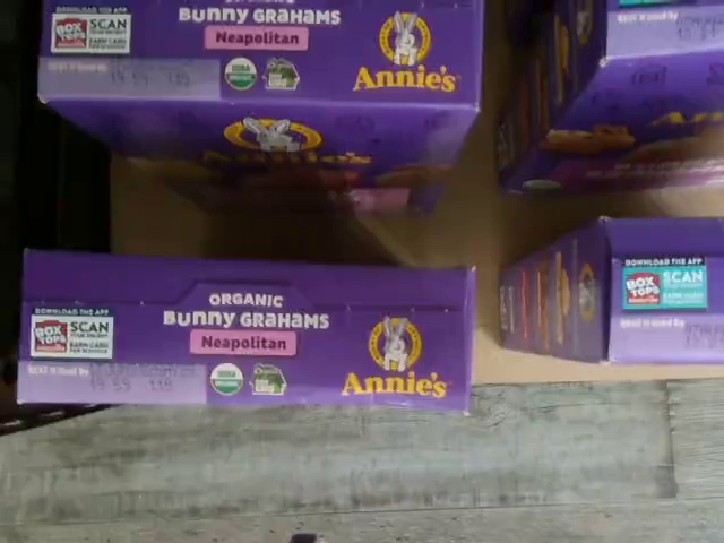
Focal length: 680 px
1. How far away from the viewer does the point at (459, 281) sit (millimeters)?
~207 mm
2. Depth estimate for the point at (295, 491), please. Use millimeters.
~469 mm
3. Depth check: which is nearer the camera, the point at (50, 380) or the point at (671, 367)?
the point at (50, 380)
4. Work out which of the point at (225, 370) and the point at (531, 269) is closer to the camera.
the point at (225, 370)
